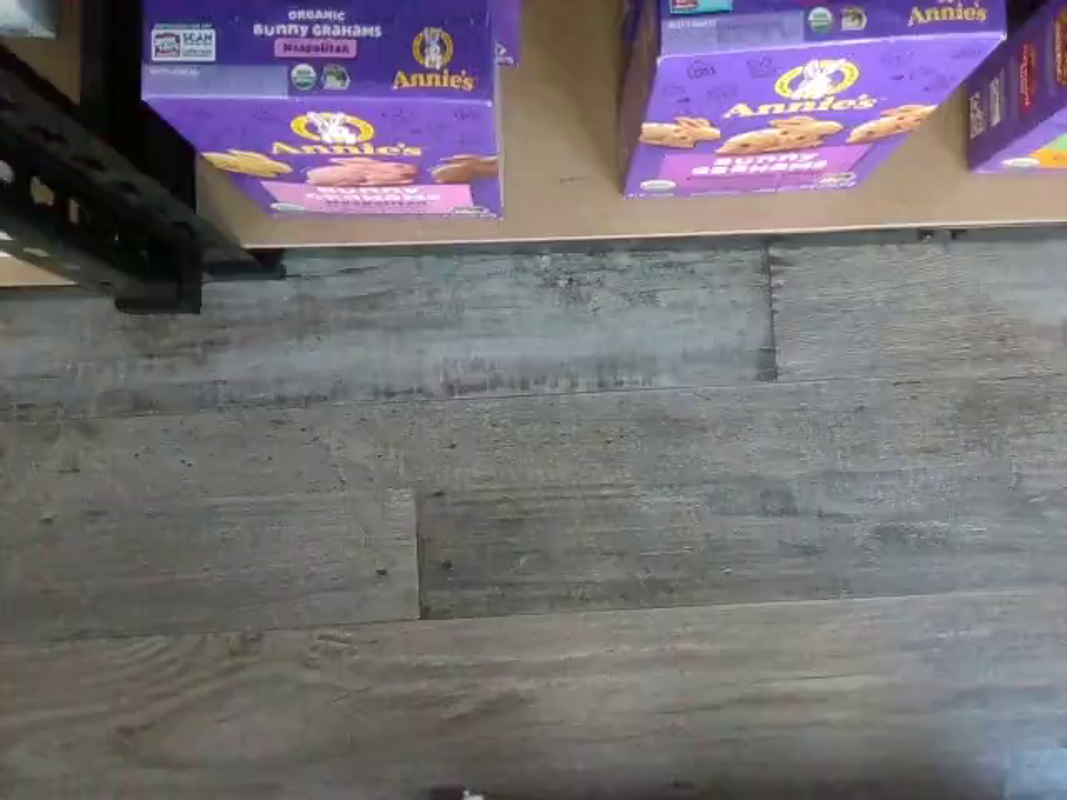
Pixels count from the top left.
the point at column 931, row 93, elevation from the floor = 8.5 in
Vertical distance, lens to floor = 25.8 in
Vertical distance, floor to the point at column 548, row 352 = 0.0 in
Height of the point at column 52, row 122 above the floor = 11.1 in
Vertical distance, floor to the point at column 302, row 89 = 10.8 in
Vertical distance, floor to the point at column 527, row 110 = 2.8 in
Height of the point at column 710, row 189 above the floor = 3.4 in
